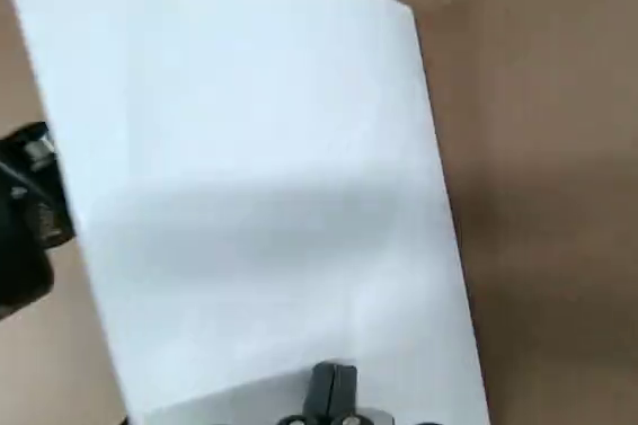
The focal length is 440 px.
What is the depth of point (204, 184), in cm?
13.5
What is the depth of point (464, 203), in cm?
19.8
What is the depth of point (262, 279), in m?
0.145
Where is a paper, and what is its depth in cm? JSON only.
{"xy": [260, 185], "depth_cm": 14.4}
